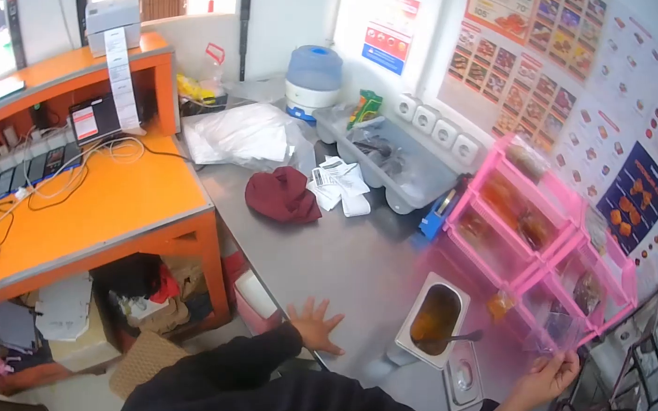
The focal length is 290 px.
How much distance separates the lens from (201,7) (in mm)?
1871

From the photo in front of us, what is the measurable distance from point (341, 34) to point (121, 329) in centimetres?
165.4

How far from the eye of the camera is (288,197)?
74.5 cm

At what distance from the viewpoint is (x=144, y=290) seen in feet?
3.53

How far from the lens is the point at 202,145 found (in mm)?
841

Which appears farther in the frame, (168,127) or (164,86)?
(168,127)

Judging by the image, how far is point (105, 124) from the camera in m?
0.72

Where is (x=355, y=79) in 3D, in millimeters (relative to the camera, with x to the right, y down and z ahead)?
(123, -529, 1135)

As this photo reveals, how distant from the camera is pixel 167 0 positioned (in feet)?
5.68

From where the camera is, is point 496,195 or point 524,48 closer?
point 524,48

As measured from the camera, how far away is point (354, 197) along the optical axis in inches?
32.00

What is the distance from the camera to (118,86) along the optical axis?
61.0cm

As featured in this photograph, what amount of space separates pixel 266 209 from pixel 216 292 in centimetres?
54.5

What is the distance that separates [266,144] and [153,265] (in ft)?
2.60

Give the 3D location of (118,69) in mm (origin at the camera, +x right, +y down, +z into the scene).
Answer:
(-581, -383, 580)

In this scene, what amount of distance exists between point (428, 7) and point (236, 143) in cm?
76.1

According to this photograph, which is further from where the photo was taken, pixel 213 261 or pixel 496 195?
pixel 213 261

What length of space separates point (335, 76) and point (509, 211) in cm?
82.9

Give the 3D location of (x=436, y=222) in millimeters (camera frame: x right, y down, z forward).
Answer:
(319, 53, 811)

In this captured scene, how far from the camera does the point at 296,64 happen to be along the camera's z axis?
3.305ft

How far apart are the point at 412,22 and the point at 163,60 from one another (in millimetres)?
825
